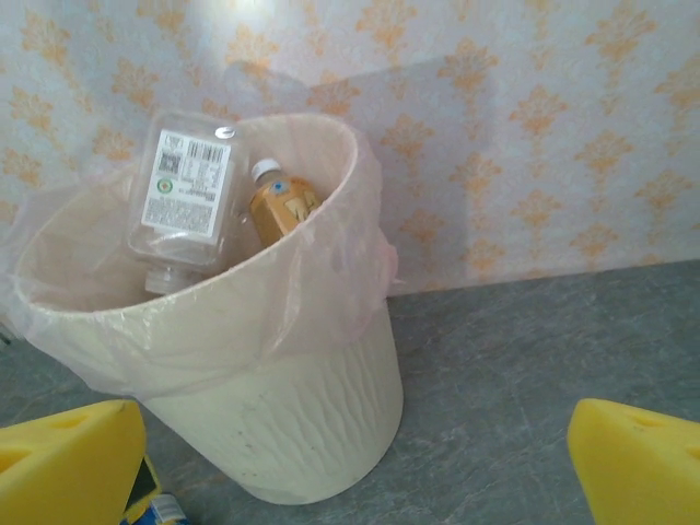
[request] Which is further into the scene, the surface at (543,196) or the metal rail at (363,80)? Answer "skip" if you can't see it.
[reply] skip
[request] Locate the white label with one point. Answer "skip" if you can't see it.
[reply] (187,186)
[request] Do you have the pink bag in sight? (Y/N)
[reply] Y
